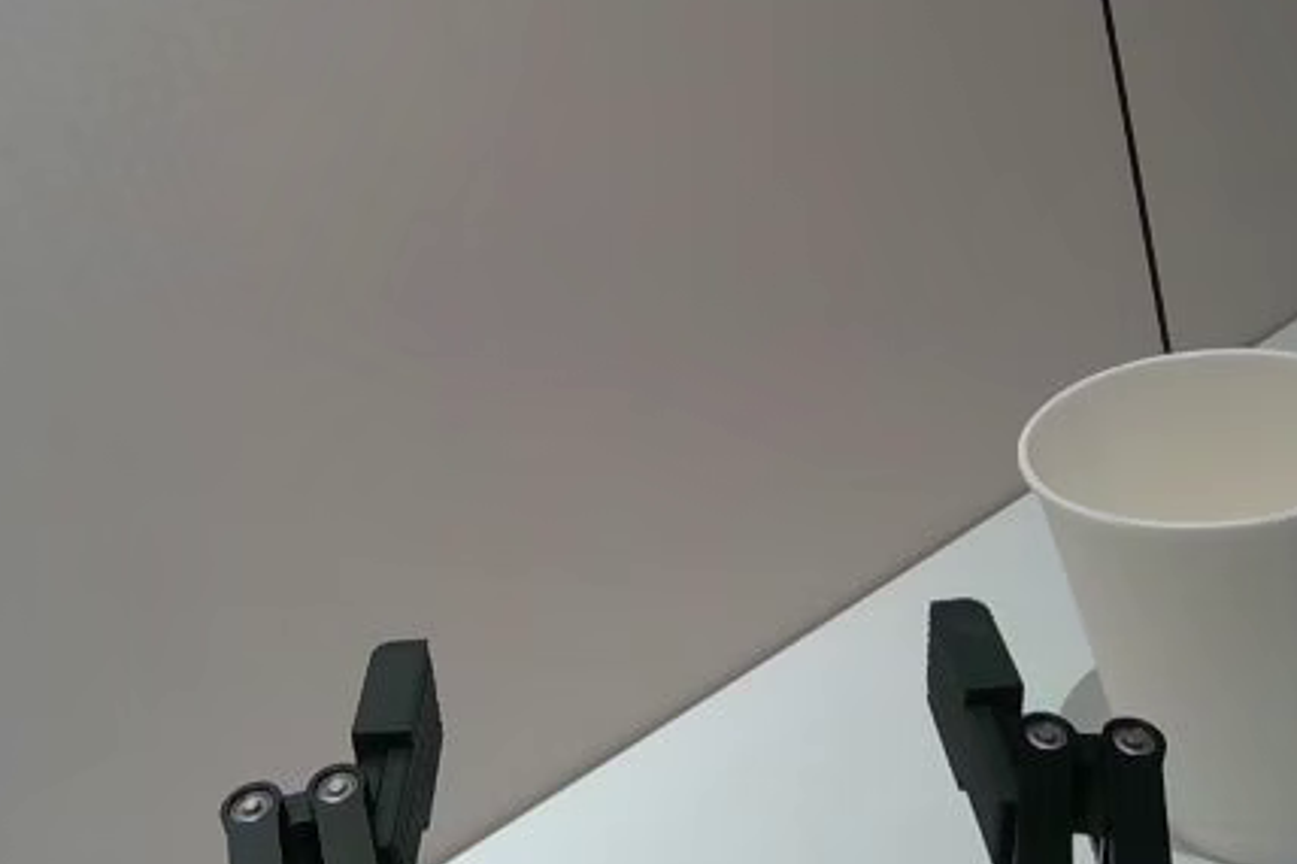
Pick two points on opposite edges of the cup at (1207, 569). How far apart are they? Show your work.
Actual size ≈ 13.3 cm
Edges: (1192, 847), (1220, 351)
Apparent size = √((1220 - 1192)² + (847 - 351)²) = 497 px
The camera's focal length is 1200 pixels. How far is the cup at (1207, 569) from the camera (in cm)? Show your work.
Depth = focal length · actual size / apparent size = 1200 · 13.3 / 497 = 32.1 cm
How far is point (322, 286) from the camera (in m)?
0.355
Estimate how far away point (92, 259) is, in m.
0.323
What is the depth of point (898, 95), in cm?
45.1
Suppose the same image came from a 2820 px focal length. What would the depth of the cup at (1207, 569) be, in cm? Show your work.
Depth = focal length · actual size / apparent size = 2820 · 13.3 / 497 = 75.5 cm
